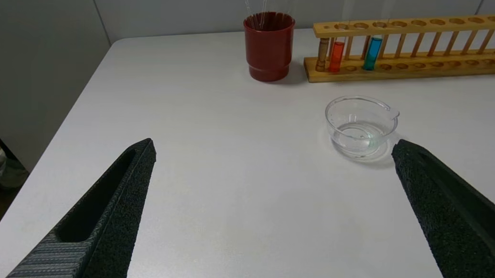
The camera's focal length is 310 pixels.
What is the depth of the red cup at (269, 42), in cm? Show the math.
Real size ≈ 11.3 cm
Edges: (269, 12), (269, 81)
Size in the image = 81 - 12 = 69 px
Distance from the camera = focal length · real size / size in the image = 310 · 11.3 / 69 = 50.8 cm
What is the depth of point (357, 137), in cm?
41.4
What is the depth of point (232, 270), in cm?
29.5
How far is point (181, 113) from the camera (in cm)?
47.1
